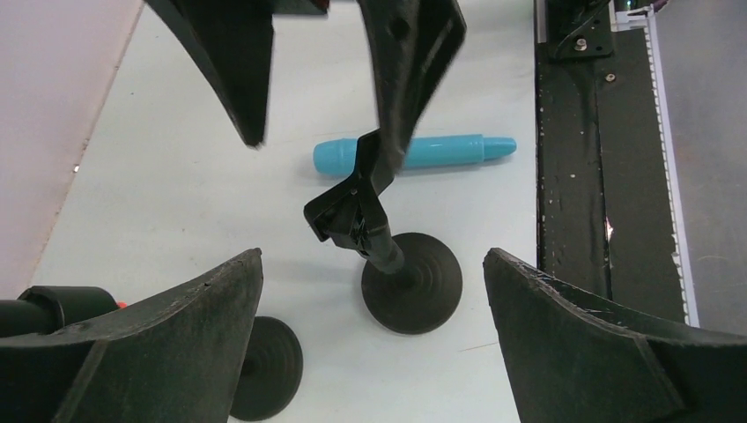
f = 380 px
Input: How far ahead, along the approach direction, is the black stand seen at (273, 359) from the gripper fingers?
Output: Roughly 6.3 centimeters ahead of the tips.
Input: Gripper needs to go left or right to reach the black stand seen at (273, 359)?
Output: I'd say left.
